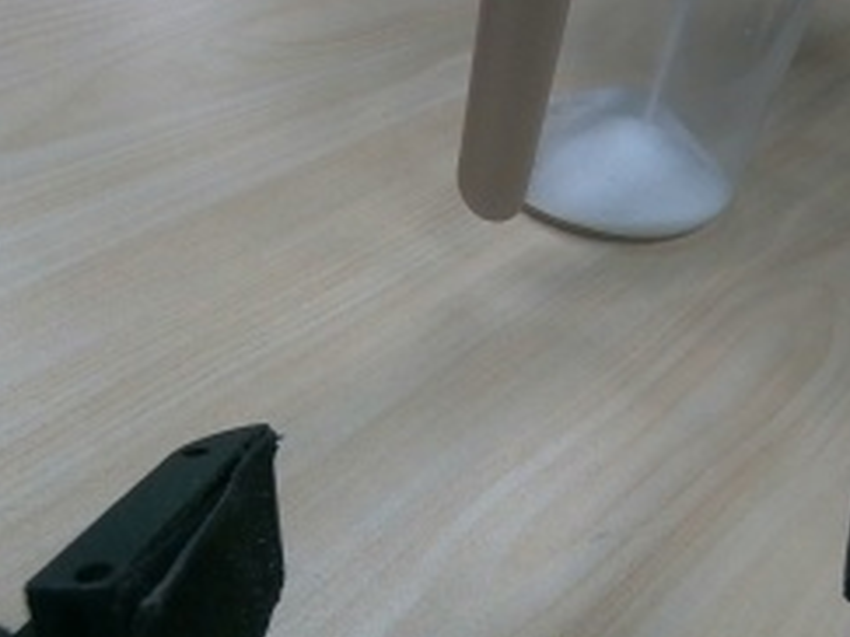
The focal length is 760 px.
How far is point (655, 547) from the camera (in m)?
0.152
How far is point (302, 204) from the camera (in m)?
0.204
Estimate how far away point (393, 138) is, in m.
0.230
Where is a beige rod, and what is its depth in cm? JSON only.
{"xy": [526, 64], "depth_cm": 14.7}
